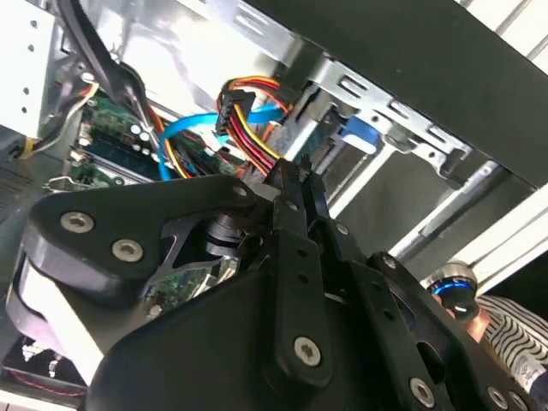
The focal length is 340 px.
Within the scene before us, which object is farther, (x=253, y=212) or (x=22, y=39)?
(x=22, y=39)

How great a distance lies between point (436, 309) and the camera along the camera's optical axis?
0.103 meters

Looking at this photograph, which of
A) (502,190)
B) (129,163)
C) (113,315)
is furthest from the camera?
(129,163)

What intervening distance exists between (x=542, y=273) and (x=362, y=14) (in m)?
0.745

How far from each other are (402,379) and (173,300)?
43.7 cm

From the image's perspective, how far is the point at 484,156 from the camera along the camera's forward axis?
0.154 metres

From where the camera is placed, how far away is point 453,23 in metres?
0.118

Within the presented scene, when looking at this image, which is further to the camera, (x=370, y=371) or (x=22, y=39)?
(x=22, y=39)

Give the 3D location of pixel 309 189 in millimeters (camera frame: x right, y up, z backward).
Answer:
(16, 6, -146)

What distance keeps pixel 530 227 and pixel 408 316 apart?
39.3 centimetres

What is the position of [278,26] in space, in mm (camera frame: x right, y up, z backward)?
(2, 65, -124)

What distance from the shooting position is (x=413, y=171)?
0.773ft

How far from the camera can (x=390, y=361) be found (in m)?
0.070

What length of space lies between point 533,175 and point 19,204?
1.199 feet

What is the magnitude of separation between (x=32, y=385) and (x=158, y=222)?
347 millimetres

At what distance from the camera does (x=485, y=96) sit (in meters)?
0.133

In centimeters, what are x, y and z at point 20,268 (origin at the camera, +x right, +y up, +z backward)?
(-5.3, -1.4, -7.1)

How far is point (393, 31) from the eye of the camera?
0.392 ft

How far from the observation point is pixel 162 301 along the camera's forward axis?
45.0cm

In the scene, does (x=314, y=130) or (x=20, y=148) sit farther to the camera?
(x=20, y=148)

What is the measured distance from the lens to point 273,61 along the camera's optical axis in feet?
0.948

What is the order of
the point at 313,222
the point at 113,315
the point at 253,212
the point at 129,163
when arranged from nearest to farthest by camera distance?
1. the point at 113,315
2. the point at 253,212
3. the point at 313,222
4. the point at 129,163

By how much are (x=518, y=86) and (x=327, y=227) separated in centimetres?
9.3
